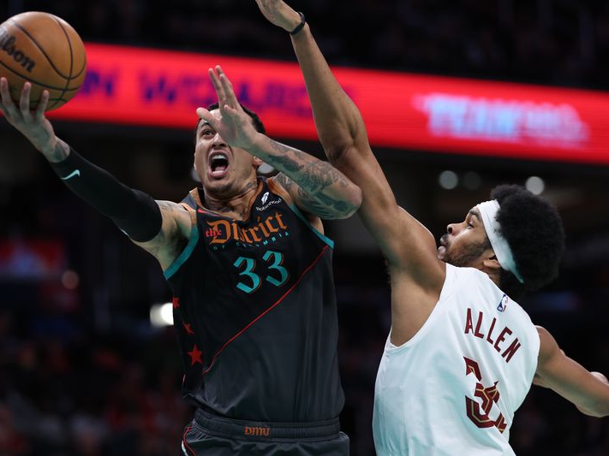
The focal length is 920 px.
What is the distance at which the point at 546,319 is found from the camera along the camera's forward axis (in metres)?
16.6

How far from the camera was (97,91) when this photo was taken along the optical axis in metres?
10.7

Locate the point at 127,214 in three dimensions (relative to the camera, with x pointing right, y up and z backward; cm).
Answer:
(-67, 5, -345)

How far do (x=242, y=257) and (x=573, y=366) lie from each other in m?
1.71

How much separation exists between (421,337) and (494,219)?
0.64m

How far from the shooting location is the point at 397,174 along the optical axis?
18.9 m

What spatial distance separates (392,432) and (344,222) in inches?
647

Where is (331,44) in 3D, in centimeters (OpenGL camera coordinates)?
(37, 254, -1274)

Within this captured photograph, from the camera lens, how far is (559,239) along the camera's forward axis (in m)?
4.01

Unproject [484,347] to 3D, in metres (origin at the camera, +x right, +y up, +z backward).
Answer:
(0.75, -0.50, -3.86)

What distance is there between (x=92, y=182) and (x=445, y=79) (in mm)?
9501

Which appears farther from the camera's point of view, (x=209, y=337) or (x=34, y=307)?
(x=34, y=307)

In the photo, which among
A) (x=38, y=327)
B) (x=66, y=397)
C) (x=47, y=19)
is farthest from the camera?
(x=38, y=327)

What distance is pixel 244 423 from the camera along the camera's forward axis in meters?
3.76

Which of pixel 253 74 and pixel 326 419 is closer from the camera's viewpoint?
pixel 326 419

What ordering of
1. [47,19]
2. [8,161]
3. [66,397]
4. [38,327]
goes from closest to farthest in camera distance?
[47,19] → [66,397] → [38,327] → [8,161]

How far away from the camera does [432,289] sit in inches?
150

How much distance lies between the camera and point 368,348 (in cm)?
1387

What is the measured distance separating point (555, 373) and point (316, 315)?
1228 mm

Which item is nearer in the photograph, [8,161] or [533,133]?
[533,133]

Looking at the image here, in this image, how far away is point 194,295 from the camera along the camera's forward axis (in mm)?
3875

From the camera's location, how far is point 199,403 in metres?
3.88

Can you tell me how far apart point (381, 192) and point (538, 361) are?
1.22 m
